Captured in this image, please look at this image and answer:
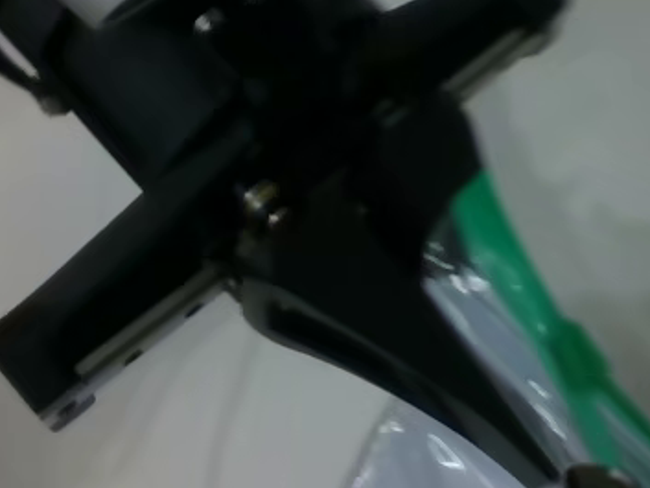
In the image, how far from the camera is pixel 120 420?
0.464 meters

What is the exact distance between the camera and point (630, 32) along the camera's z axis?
0.401m

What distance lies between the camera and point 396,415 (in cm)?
37.5

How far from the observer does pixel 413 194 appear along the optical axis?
0.200 m

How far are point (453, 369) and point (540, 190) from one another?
21.0cm

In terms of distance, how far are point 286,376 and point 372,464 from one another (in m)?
0.060

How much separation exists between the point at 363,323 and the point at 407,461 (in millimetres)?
183

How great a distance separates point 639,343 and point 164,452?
195 millimetres

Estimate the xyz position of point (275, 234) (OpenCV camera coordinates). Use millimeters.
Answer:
(-8, -2, 191)

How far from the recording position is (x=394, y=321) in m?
0.190

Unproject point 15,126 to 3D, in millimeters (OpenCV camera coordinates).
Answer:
(-173, -67, 649)

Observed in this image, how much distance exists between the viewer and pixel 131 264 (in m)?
0.191

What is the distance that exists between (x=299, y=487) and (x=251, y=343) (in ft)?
0.233

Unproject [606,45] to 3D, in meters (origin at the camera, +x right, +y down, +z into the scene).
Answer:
(0.103, -0.073, 0.406)

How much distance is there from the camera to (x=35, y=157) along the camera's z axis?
0.617 meters

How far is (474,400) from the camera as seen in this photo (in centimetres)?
19.0

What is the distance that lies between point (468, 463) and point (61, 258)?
274mm

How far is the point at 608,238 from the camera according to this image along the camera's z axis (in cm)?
36.1
